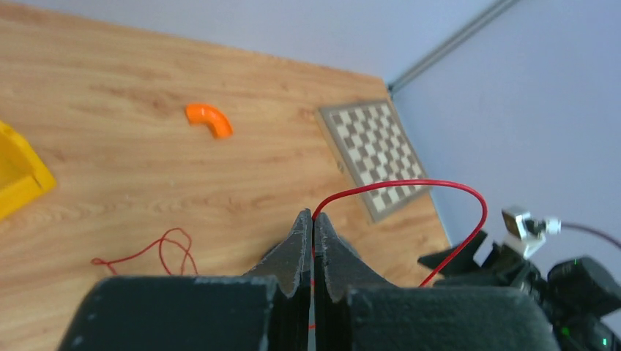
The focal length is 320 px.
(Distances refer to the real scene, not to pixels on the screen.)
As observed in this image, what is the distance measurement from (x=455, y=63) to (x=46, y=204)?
37.70 inches

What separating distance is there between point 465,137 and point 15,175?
3.077 feet

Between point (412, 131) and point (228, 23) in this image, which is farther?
point (412, 131)

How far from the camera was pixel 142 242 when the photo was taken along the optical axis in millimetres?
429

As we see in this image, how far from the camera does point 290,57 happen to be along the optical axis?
759mm

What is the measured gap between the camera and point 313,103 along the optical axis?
75.1 centimetres

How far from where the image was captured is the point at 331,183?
686 mm

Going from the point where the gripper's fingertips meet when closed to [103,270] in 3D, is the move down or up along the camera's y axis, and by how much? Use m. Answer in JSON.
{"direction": "down", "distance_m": 0.098}

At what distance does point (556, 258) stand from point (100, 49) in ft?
3.371

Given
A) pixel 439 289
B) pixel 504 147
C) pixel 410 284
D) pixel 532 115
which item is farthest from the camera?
pixel 504 147

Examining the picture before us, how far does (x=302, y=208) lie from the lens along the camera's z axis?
0.614 metres

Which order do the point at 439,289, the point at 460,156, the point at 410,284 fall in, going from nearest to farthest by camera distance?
the point at 439,289 < the point at 410,284 < the point at 460,156

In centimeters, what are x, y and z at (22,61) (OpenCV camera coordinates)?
(-39.9, -16.0, 42.6)

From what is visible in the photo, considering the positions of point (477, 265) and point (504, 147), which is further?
point (504, 147)

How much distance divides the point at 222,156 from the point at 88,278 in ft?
0.858

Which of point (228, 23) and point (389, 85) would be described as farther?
point (389, 85)

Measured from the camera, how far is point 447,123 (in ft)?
3.032

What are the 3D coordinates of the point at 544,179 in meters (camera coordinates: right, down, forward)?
(0.549, 0.003, 0.753)

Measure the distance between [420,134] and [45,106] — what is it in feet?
2.949

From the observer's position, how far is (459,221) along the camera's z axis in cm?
91.0

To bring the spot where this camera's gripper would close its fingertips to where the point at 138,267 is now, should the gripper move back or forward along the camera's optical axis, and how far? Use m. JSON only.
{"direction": "forward", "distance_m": 0.266}

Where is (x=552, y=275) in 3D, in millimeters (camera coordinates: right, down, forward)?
(326, 134, 432)

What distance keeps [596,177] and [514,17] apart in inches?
16.72

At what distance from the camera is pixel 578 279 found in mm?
406

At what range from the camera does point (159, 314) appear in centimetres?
3.2

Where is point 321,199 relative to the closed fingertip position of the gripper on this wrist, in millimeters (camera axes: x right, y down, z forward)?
(11, 27, 502)

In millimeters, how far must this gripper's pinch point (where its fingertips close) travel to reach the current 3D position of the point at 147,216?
381
